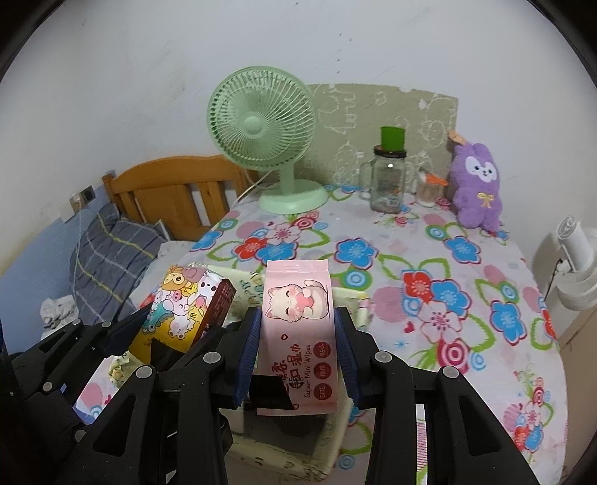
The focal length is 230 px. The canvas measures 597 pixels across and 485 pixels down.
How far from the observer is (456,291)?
286 millimetres

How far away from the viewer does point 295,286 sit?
0.131 metres

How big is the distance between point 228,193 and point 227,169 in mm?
107

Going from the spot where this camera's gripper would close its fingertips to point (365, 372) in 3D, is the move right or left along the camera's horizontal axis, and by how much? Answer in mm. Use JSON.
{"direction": "right", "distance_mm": 23}

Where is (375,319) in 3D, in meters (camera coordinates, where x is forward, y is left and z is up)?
(0.274, -0.101, -0.082)

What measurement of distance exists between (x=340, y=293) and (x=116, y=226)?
1.114 meters

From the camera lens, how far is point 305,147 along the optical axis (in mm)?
398

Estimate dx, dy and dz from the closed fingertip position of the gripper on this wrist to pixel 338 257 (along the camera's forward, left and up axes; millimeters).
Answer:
(248, -69, 34)

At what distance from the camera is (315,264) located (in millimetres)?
143

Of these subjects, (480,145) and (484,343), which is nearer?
(484,343)

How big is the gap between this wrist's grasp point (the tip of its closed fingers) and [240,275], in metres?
0.109

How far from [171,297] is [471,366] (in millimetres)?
316

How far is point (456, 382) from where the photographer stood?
57mm

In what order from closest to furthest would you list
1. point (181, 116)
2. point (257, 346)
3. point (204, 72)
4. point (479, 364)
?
point (257, 346)
point (479, 364)
point (204, 72)
point (181, 116)

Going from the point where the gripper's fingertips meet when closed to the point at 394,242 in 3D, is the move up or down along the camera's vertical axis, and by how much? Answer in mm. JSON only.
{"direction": "up", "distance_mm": 60}

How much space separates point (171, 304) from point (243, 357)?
73mm

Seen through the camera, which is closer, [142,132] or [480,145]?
[480,145]

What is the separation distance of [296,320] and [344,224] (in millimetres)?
363

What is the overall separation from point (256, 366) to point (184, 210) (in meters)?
0.876

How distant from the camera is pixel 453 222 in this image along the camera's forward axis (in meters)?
0.429

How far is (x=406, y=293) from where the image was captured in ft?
0.986

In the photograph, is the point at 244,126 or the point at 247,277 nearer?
the point at 247,277

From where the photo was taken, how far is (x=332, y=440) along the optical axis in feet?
0.329

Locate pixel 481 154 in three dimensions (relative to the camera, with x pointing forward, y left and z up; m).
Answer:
(0.379, -0.445, 0.245)

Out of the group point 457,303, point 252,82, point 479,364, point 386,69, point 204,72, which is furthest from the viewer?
point 204,72

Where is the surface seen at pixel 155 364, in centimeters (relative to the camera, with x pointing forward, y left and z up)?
(10.3, 8.1, -6.2)

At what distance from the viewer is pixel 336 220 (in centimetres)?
46.8
